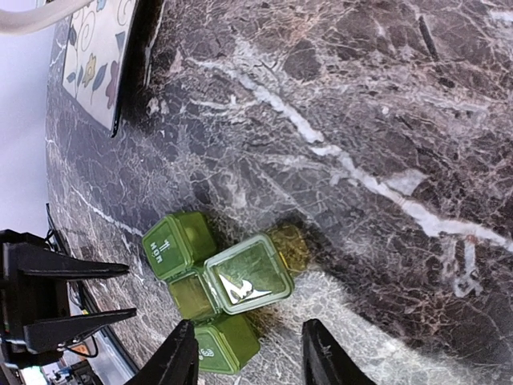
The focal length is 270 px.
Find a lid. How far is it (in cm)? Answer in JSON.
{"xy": [248, 274], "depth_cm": 11.2}
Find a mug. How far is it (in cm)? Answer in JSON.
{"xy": [58, 12], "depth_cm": 7.8}
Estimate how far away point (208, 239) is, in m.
0.142
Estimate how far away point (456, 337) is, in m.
0.072
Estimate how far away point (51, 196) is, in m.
0.501
